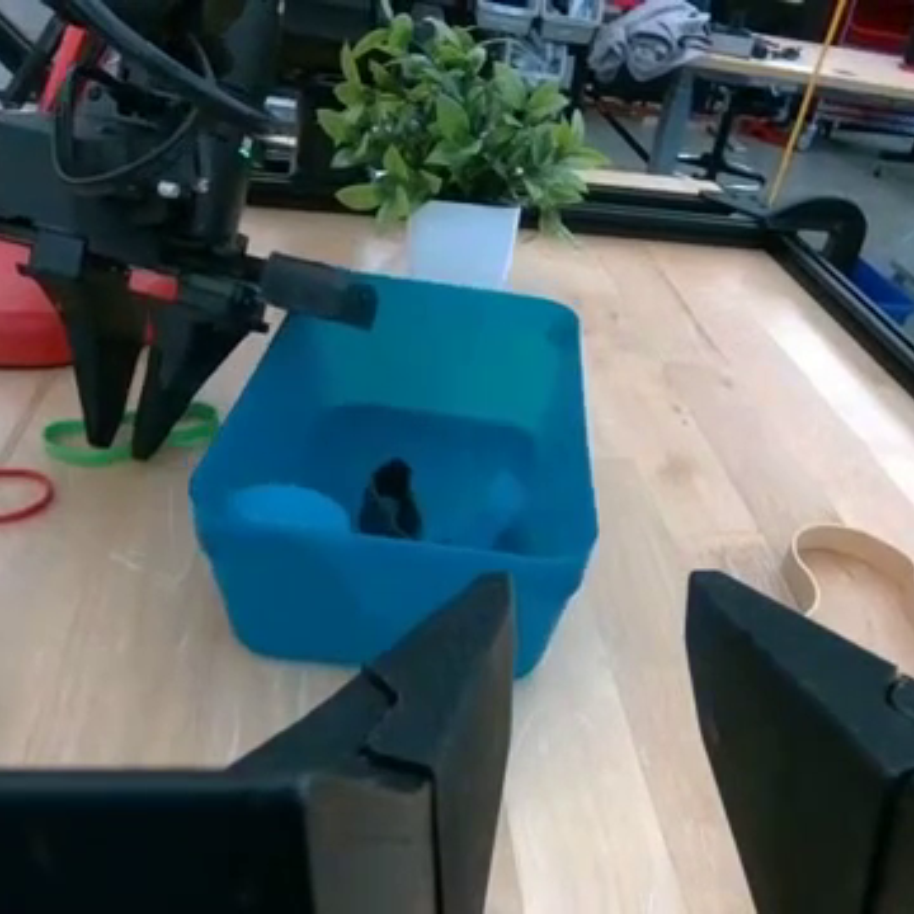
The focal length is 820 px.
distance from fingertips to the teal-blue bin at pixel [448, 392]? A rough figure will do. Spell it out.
thirty-one centimetres
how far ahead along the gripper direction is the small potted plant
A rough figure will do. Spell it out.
thirty-eight centimetres
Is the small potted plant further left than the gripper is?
yes
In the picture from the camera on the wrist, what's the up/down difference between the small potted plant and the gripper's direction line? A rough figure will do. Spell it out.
up seven centimetres
